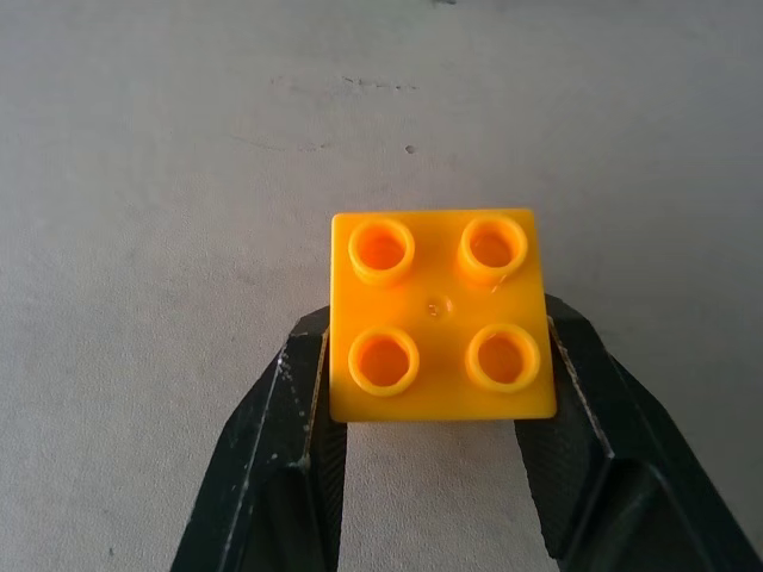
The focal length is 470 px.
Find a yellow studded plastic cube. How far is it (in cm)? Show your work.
Pixel: (438, 334)
Edge pixels: (330, 318), (545, 313)
Size in the image = sqrt((545 - 330)^2 + (318 - 313)^2) = 215 px
Actual size: about 3.4 cm
Depth = focal length * actual size / size in the image = 470 * 3.4 / 215 = 7.4 cm
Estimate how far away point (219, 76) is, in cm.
14.0
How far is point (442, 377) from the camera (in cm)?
7.1
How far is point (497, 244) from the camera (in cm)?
7.7
